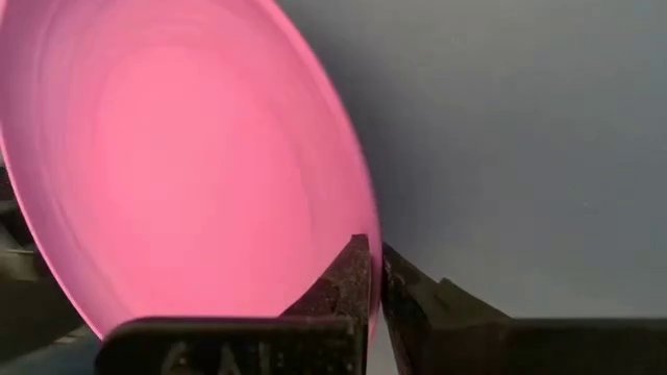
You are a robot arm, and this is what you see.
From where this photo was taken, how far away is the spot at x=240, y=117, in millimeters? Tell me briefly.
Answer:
I'd say 133 mm.
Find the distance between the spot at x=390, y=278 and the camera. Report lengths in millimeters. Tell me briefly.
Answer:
Close to 82 mm.
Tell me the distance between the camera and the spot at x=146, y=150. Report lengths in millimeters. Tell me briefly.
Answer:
The depth is 157 mm.
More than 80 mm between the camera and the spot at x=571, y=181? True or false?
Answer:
true
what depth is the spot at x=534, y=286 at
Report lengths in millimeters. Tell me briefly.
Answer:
Depth: 116 mm.
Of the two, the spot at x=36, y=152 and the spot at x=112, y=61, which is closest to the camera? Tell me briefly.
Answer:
That's the spot at x=112, y=61.
